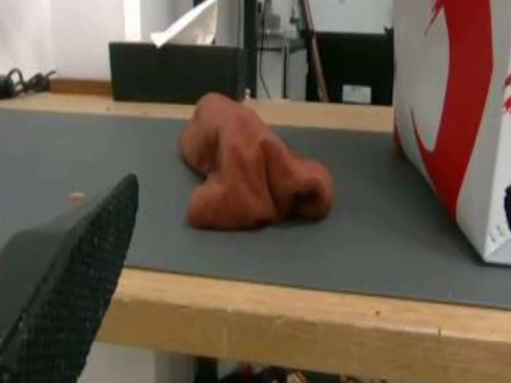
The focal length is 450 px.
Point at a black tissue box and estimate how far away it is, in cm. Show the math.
Pixel: (171, 73)
Opposite edges: (110, 70), (243, 76)
Apparent span = sqrt((243 - 110)**2 + (76 - 70)**2) = 133 px
Real span ~ 23.8 cm
Depth = focal length * real span / apparent span = 450 * 23.8 / 133 = 80.5 cm
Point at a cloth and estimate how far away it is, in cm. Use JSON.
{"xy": [258, 183], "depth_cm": 31.5}
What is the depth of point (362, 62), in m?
2.783
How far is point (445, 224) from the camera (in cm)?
32.5
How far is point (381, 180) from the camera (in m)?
0.412
